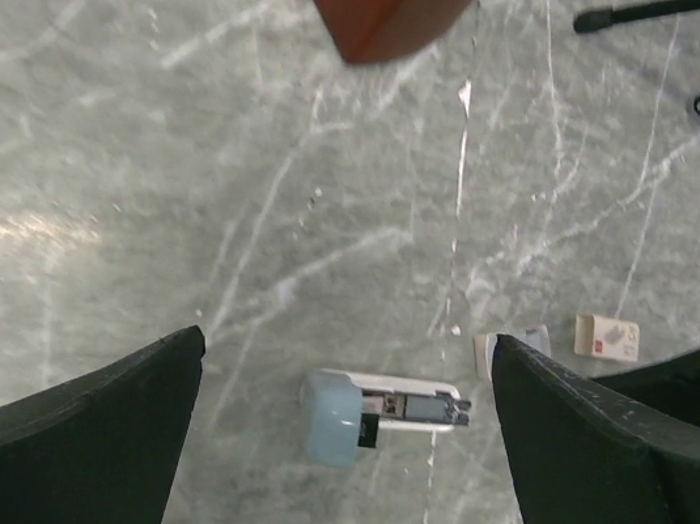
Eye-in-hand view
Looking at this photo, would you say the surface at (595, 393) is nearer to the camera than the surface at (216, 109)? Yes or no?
yes
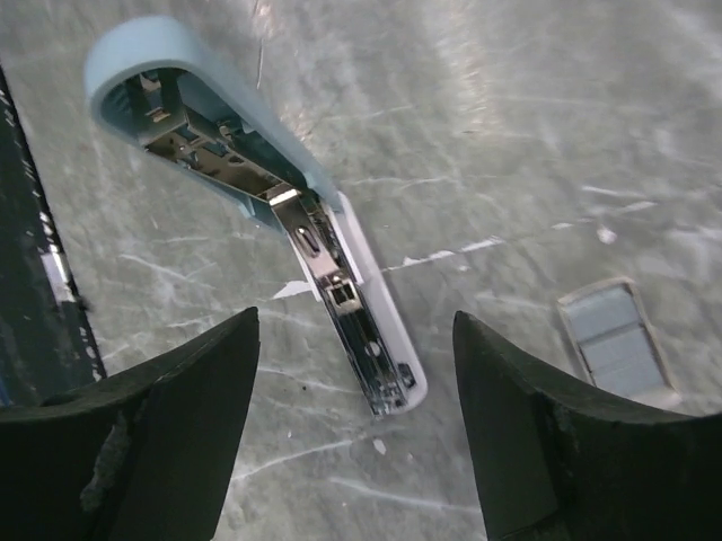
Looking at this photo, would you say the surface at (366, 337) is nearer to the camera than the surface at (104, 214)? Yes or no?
yes
